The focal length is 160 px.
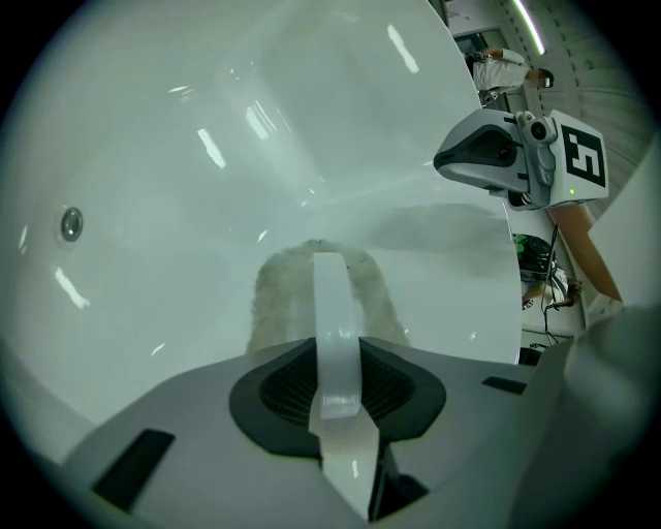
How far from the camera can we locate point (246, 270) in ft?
1.091

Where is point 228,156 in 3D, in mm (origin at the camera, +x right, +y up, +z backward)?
(-237, 241, -273)

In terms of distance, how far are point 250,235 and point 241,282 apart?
11.2cm

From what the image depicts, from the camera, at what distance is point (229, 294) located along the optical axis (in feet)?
0.998

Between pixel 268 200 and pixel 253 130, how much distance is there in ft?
0.616

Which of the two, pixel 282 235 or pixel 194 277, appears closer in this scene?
pixel 194 277

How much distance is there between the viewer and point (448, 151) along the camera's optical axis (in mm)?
104

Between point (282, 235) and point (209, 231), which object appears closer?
point (209, 231)

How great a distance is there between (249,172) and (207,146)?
116mm

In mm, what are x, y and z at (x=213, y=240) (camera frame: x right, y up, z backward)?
(-257, 49, -283)

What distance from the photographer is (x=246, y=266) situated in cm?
33.3

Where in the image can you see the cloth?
(285, 293)

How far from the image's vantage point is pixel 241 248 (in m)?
0.325

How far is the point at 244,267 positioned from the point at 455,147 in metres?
0.407

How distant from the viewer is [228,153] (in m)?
0.271

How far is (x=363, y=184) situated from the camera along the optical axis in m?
0.383

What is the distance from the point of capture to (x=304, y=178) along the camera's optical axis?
1.244 feet
